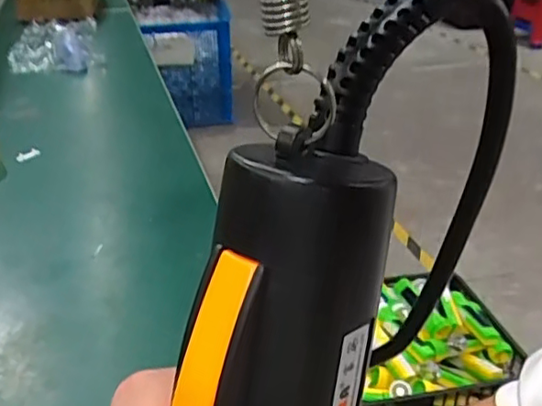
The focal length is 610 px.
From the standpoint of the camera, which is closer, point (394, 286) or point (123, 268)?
point (123, 268)

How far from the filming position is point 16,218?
806mm

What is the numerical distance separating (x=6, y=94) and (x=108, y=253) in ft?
2.042

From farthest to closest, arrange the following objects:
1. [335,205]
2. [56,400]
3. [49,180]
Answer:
1. [49,180]
2. [56,400]
3. [335,205]

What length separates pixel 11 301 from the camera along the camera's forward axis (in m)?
0.621

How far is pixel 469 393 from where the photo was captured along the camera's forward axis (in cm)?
132.2

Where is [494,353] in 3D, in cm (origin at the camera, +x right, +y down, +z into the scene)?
(49.4, 33.3, 138.6)

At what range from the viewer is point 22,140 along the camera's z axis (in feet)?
3.313

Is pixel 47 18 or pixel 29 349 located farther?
pixel 47 18

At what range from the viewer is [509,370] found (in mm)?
1385

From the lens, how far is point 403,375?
1.331m

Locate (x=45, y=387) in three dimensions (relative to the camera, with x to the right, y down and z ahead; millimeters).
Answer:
(-191, 157, 512)

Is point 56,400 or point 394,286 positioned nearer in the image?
point 56,400

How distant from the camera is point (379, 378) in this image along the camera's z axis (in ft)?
4.342

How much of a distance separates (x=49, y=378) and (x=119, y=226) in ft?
0.875

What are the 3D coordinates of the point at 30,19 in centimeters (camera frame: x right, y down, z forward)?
(-71.2, -54.4, 178.9)

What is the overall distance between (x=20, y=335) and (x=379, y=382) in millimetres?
923

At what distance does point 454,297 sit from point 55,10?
137.8cm

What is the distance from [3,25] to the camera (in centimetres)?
170.9

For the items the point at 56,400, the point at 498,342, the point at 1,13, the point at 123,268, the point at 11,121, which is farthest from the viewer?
the point at 1,13

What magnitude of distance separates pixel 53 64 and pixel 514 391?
125.7cm

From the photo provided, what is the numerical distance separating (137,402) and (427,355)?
1.293 meters

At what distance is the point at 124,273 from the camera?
65.7 cm
